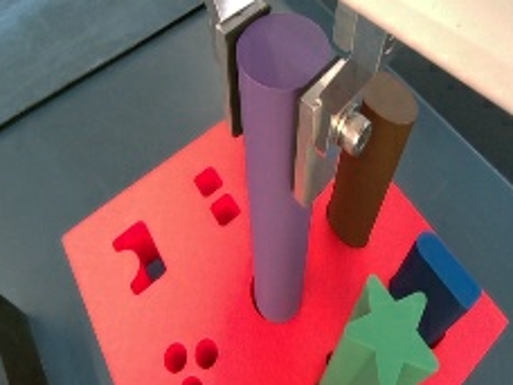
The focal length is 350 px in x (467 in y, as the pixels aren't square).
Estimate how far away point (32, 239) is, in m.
0.320
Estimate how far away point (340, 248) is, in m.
0.258
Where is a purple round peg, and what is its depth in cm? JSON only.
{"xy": [277, 55], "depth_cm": 11.8}
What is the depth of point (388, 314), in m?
0.135
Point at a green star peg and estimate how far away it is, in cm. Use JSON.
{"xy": [381, 354], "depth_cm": 12.9}
